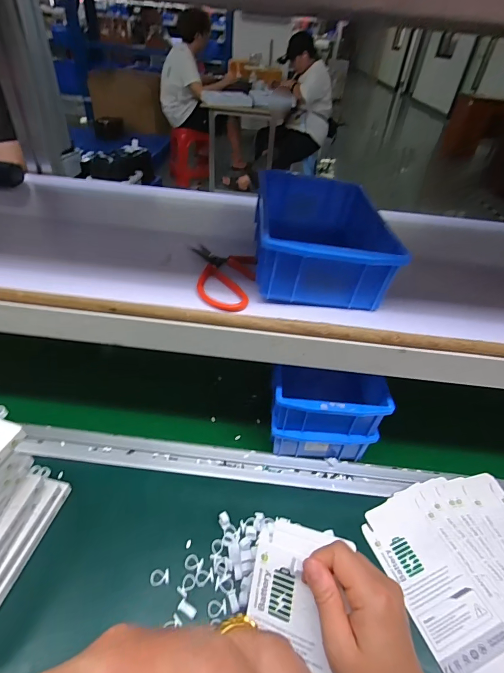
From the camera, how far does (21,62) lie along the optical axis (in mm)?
473

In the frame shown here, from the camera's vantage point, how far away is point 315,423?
1.400 ft

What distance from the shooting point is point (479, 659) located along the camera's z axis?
1.075ft

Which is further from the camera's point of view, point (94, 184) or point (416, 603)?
point (94, 184)

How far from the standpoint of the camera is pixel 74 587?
1.338ft

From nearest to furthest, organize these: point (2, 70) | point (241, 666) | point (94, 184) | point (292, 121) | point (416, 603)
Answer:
point (241, 666), point (416, 603), point (2, 70), point (94, 184), point (292, 121)

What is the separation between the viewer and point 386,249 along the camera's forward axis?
1.120 feet

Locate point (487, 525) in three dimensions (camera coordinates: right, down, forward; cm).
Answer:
(27.5, 21.9, 41.3)

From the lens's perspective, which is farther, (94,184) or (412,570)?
(94,184)

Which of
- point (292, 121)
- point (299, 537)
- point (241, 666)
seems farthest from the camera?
point (292, 121)

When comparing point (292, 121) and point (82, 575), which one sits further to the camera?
point (292, 121)

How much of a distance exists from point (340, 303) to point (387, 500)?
266mm

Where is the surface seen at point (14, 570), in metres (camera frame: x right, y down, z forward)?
(-0.235, 0.230, 0.350)

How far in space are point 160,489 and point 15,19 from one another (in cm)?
62.1

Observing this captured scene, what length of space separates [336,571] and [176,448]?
0.27 metres

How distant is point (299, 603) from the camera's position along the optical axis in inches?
11.76

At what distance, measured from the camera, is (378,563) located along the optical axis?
387mm

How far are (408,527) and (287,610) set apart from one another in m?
0.18

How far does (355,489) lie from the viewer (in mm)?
449

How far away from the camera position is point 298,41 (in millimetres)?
2278

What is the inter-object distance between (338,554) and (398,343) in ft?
0.61

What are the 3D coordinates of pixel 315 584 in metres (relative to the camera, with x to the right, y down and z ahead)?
(0.049, 0.193, 0.276)

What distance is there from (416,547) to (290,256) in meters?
0.35
